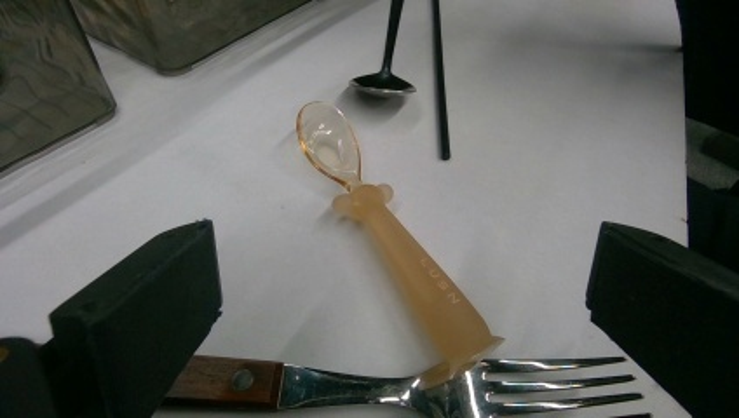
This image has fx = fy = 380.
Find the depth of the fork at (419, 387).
4.6 inches
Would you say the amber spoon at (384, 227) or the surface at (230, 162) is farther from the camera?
The surface at (230, 162)
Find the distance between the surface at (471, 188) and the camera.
7.0 inches
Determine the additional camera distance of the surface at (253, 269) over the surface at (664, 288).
2.8 inches
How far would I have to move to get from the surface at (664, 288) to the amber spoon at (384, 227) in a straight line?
3.6 inches
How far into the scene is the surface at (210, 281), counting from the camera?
3.1 inches
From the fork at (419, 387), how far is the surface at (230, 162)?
4.7 inches
